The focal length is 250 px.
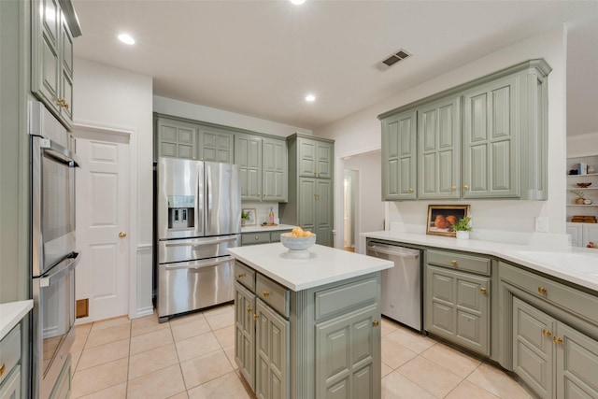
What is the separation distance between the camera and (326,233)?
4445mm

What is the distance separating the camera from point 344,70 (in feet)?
9.35

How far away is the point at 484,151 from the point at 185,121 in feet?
11.5

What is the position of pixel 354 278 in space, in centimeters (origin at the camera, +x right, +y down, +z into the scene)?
(32, 46, 142)

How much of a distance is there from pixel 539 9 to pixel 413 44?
0.90 meters

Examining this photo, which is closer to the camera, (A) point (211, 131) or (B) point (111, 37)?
(B) point (111, 37)

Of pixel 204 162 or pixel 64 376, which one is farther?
pixel 204 162

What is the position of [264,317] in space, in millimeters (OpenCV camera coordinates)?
(-205, 707, 1476)

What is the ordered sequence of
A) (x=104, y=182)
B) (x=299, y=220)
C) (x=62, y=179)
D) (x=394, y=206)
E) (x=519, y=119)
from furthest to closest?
(x=299, y=220) → (x=394, y=206) → (x=104, y=182) → (x=519, y=119) → (x=62, y=179)

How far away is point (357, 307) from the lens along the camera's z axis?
1428 millimetres

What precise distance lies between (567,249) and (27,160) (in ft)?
11.3

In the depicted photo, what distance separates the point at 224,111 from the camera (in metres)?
4.09

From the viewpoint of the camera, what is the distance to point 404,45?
94.0 inches

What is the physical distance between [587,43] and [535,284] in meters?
2.43

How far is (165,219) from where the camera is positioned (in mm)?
2826

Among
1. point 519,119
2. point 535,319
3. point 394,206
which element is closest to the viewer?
point 535,319

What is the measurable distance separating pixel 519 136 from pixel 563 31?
971 mm

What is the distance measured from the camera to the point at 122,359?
2133mm

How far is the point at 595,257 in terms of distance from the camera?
1780 mm

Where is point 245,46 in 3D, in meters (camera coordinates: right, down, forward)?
(-0.53, -1.51, 2.42)

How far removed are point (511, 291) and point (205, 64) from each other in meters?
3.53

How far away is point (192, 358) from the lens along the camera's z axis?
2150 millimetres

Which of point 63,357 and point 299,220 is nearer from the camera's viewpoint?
point 63,357
